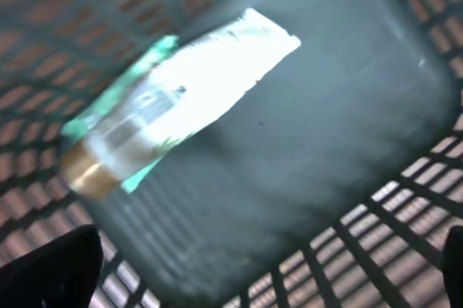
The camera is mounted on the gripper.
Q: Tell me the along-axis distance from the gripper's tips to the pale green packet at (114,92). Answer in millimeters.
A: 205
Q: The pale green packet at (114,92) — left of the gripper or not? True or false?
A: true
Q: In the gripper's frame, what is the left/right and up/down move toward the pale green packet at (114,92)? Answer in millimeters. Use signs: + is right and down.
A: (-139, 25)
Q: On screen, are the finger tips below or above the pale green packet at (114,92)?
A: below
